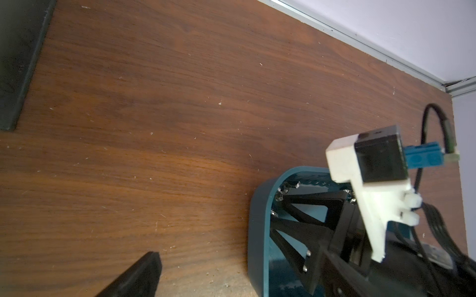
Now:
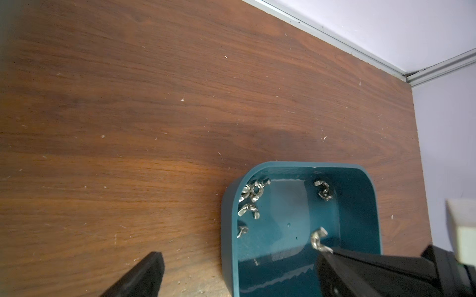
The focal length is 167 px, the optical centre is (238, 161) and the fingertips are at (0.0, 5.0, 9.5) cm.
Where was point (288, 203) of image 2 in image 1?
[315, 209]
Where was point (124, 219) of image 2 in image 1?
[164, 209]
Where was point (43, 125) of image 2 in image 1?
[106, 121]
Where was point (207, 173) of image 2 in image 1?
[238, 173]
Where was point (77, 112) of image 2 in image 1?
[132, 111]
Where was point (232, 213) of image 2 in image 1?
[267, 212]
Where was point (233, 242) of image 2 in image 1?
[265, 239]
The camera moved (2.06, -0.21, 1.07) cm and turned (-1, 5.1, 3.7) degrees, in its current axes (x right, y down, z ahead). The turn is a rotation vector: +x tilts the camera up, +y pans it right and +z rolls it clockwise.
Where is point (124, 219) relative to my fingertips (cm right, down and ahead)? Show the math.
In image 1: (164, 209)
Lens distortion: small
Corrected for the turn = (164, 209) rotated by (1, -5.1, -3.7) degrees = (149, 213)
Shift in x = 149 - 124 = 25 px
Pixels from centre = 149 - 238 = -89 px
Depth = (focal length × move right - pixels from centre × move ahead) / shift = (167 × 2.06 - (-89) × 1.07) / 25 = (344.02 - (-95.23)) / 25 = 439.25 / 25 = 17.6 cm
Right of the camera ≈ -12.0 cm
Down from the camera ≈ 5.7 cm
Offset = (right, down, depth) - fingertips = (-12.0, 5.7, 17.6) - (0.0, 5.0, 9.5) = (-12.0, 0.7, 8.1) cm
Between the fingers? no
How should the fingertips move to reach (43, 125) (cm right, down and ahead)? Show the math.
In image 1: (106, 121)
Lens distortion: small
Corrected for the turn = (106, 121) rotated by (1, -5.1, -3.7) degrees = (77, 124)
Shift in x = 77 - 43 = 34 px
Pixels from centre = 77 - 238 = -161 px
Depth = (focal length × move right - pixels from centre × move ahead) / shift = (167 × 2.06 - (-161) × 1.07) / 34 = (344.02 - (-172.27)) / 34 = 516.29 / 34 = 15.2 cm
Right of the camera ≈ -17.7 cm
Down from the camera ≈ -3.1 cm
Offset = (right, down, depth) - fingertips = (-17.7, -3.1, 15.2) - (0.0, 5.0, 9.5) = (-17.7, -8.1, 5.7) cm
Between the fingers? no
